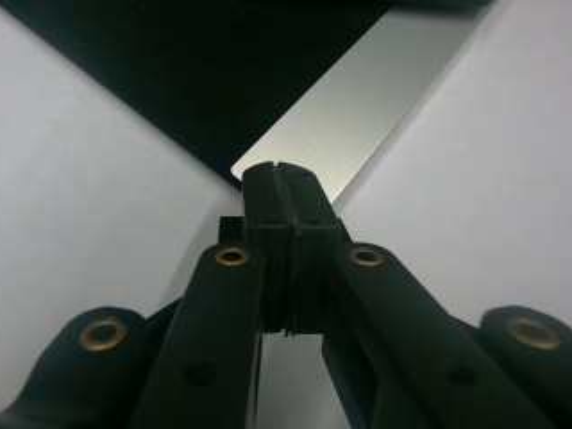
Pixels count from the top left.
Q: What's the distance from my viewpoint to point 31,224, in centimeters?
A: approx. 9.8 cm
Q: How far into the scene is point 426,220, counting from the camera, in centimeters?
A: approx. 12.0 cm
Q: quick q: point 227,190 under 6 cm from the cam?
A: no
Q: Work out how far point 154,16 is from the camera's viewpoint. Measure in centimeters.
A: approx. 13.4 cm
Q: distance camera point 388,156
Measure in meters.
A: approx. 0.127 m
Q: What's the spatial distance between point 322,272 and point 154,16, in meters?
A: approx. 0.113 m
